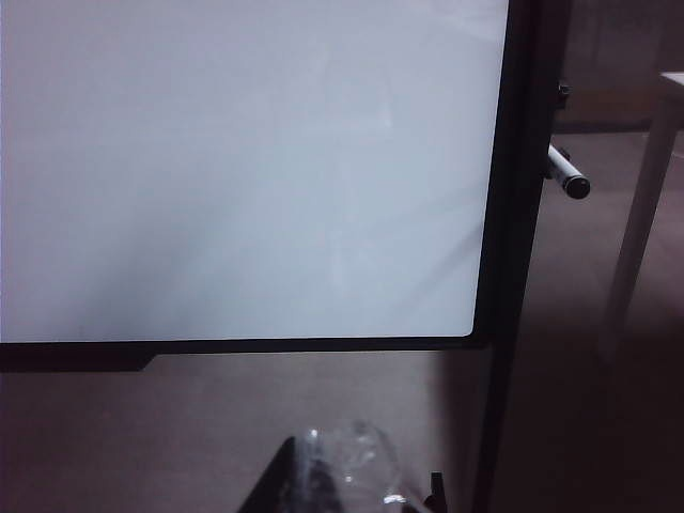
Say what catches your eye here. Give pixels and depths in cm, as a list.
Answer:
- whiteboard (247, 160): 37.9 cm
- pen (566, 174): 34.0 cm

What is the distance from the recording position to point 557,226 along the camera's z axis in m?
1.96

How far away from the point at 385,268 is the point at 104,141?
9.69 inches

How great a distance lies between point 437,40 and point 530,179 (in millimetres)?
123

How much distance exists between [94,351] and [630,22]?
2708mm

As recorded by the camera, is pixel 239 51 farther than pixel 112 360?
No

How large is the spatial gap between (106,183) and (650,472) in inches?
47.87

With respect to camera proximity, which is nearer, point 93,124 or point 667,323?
point 93,124

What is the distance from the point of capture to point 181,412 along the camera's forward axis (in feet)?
4.24

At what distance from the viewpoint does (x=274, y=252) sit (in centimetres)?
41.9

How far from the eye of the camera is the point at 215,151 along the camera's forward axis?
37.6 cm

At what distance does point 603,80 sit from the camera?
2457 millimetres

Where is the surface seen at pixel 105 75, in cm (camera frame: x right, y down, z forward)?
(-17.4, -12.9, 35.0)

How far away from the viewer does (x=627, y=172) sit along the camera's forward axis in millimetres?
2348

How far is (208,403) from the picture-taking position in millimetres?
1315

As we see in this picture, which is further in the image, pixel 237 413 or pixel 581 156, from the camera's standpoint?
pixel 581 156

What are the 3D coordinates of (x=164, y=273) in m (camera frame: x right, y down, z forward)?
(-0.163, 0.016, 0.431)

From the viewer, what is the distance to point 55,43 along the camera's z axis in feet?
1.11
